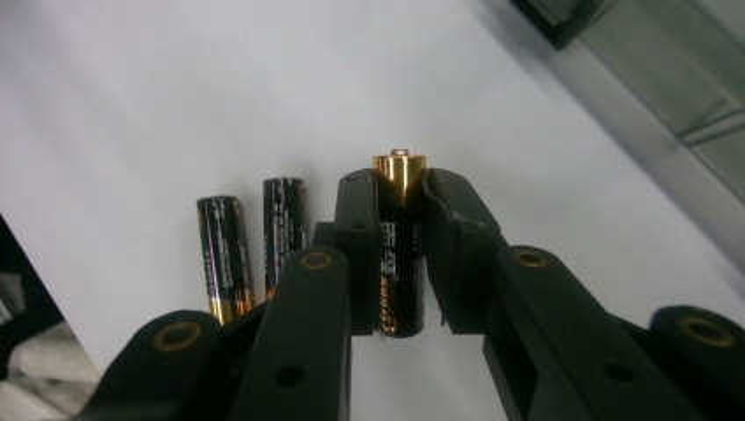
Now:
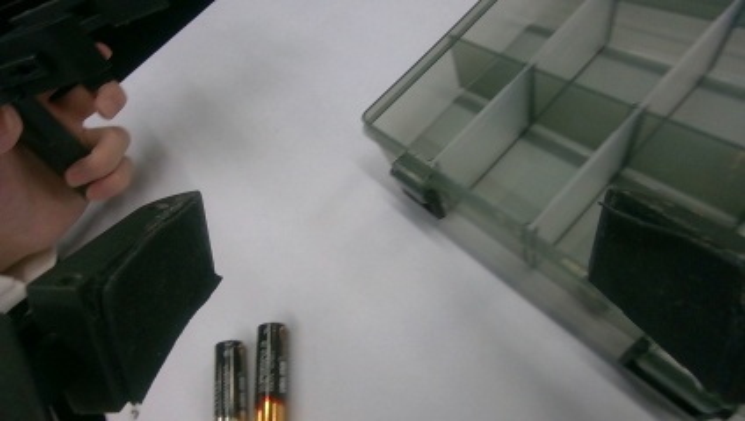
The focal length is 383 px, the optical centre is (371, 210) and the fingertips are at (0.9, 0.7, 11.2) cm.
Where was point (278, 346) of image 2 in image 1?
[298, 212]
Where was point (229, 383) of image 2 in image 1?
[225, 253]
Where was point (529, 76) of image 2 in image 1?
out of view
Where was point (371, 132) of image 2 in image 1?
out of view
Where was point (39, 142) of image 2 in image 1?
out of view
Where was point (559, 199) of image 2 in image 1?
out of view
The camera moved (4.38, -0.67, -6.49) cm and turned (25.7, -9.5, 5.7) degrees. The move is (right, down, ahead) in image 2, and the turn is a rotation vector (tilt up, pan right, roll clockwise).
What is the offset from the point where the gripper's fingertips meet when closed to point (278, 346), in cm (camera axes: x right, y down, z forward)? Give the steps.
Match in image 1: (298, 212)
Lens distortion: small
Corrected for the turn = (298, 212) rotated by (-25.7, 9.5, -5.7) degrees = (369, 400)
Shift in x = 369 - 278 = 91 px
Pixels from centre = 369 - 371 = -2 px
Depth = (focal length * move right - pixels from centre * move ahead) / shift = (383 * 4.38 - (-2) * (-6.49)) / 91 = (1677.54 - 12.98) / 91 = 1664.56 / 91 = 18.3 cm
Right of the camera = (x - centre x) * depth / focal length = (278 - 371) * 18.3 / 383 = -4.4 cm
Down from the camera = (y - centre y) * depth / focal length = (346 - 210) * 18.3 / 383 = 6.5 cm
From the fingertips = (right, down, depth) - fingertips = (-4.4, 6.5, 18.3) - (0.9, 0.7, 11.2) = (-5.3, 5.8, 7.1) cm
Between the fingers? no
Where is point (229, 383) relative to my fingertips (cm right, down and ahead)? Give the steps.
Match in image 1: (225, 253)
Lens distortion: small
Corrected for the turn = (225, 253) rotated by (-25.7, 9.5, -5.7) degrees = (291, 457)
Shift in y = 457 - 383 = 74 px
Pixels from centre = 457 - 210 = 247 px
Depth = (focal length * move down - pixels from centre * move ahead) / shift = (383 * (-0.67) - 247 * (-6.49)) / 74 = (-256.61 - (-1603.03)) / 74 = 1346.42 / 74 = 18.2 cm
Right of the camera: about -6.8 cm
Down from the camera: about 8.3 cm
From the fingertips = (right, down, depth) - fingertips = (-6.8, 8.3, 18.2) - (0.9, 0.7, 11.2) = (-7.7, 7.6, 7.0) cm
Between the fingers? no
